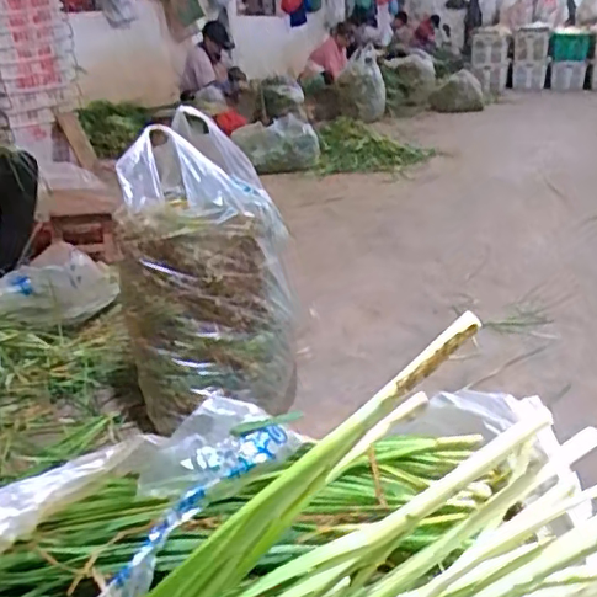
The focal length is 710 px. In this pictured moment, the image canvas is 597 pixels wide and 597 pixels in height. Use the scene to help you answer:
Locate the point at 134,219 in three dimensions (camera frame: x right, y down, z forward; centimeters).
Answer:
(-31.9, -15.4, 138.7)

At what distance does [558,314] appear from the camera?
7.313 ft

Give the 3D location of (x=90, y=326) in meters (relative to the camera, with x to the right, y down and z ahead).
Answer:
(-0.619, 0.084, 2.122)

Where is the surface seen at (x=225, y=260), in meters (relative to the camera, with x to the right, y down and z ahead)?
(-0.146, -0.077, 1.423)

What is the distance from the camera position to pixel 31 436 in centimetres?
157.2

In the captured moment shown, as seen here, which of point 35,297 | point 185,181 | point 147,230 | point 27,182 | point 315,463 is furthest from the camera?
point 27,182

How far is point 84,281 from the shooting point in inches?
77.51

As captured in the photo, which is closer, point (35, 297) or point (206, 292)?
point (206, 292)

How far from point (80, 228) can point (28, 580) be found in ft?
6.966

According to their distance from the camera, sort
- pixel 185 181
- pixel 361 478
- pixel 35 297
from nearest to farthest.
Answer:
1. pixel 361 478
2. pixel 185 181
3. pixel 35 297

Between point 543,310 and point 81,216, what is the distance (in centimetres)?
166.1

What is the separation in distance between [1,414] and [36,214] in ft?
3.586

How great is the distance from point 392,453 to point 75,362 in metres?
1.271

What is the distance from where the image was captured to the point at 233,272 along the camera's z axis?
1.437 metres

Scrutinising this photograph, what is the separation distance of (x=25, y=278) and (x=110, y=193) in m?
0.897

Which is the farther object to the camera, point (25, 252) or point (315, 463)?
point (25, 252)

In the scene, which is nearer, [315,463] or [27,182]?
[315,463]

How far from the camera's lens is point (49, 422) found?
1616mm

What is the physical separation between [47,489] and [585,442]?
1.851 feet

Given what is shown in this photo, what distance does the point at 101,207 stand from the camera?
8.629 ft

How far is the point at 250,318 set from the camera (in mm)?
1487

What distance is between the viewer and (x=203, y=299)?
143.0 cm

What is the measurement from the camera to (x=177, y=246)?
138.6cm
